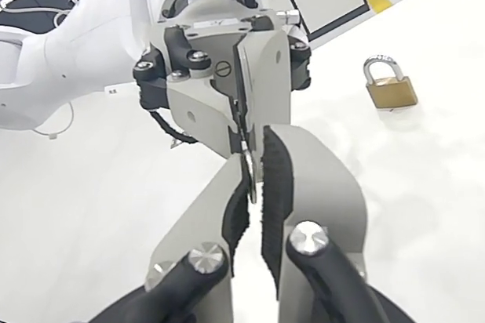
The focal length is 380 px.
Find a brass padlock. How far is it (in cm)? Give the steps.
Position in the image: (391, 92)
Edges: (368, 91), (404, 76)
Size in pixels = sqrt((404 - 368)^2 + (91 - 76)^2) = 39 px
True size: about 3.9 cm
Distance from the camera = focal length * true size / size in pixels = 380 * 3.9 / 39 = 38.0 cm
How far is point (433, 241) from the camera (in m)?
0.27
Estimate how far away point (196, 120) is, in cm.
16.7
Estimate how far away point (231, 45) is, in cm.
19.1
